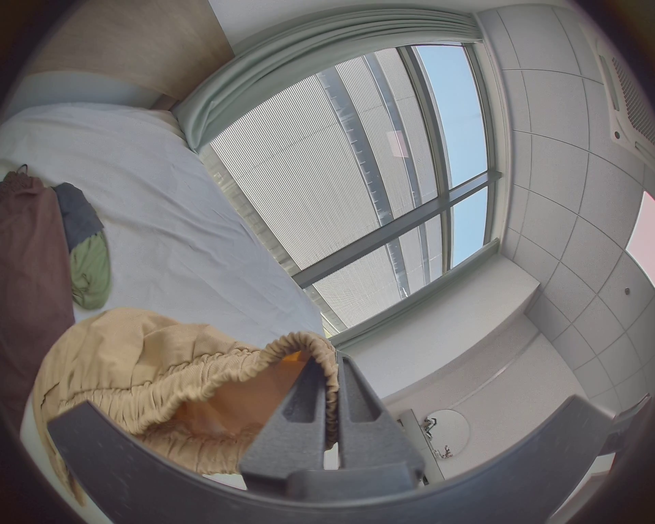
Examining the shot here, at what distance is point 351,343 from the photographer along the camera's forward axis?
2026 millimetres

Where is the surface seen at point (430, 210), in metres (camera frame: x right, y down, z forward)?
(0.962, -0.486, 1.482)

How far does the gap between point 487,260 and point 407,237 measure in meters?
1.563

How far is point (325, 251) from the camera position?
1589 mm

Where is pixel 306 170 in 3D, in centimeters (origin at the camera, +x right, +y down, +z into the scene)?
(-14.2, -63.4, 113.5)

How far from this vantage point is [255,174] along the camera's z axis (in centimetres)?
104.7

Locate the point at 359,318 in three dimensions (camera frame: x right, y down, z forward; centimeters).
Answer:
(39.4, 67.9, 208.5)

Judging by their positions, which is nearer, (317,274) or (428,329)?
(317,274)

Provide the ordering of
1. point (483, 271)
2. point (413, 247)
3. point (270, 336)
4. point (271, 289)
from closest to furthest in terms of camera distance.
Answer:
point (270, 336), point (271, 289), point (413, 247), point (483, 271)

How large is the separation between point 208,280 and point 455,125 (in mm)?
2166

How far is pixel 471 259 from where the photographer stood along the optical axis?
192.9 cm

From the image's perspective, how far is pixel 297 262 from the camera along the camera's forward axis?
156.7 cm

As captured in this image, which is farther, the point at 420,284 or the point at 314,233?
the point at 420,284

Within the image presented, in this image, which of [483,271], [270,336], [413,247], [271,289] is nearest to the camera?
[270,336]

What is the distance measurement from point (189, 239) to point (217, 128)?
0.734 metres

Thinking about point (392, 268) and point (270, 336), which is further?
point (392, 268)

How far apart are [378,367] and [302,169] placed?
2.060 metres

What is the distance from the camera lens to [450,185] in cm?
149.5

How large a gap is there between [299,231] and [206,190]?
2.465ft

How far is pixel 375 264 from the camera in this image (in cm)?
168.0

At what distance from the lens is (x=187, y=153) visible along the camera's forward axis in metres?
0.696

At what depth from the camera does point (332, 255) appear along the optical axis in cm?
160.8

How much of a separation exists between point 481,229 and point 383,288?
5.489 feet
